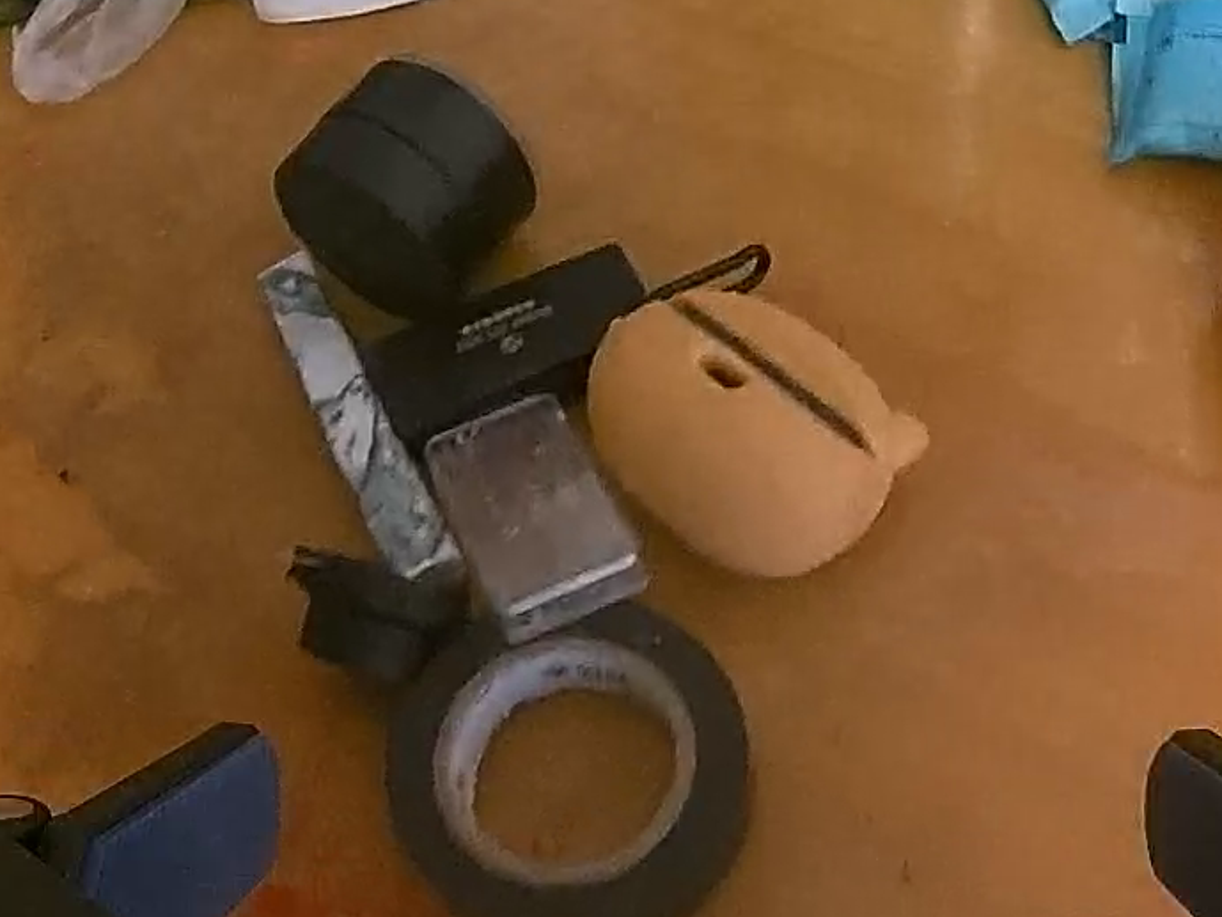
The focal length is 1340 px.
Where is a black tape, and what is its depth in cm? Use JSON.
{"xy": [603, 903], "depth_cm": 23.8}
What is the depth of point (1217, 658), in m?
0.271
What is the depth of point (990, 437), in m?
0.310
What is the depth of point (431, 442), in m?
0.314
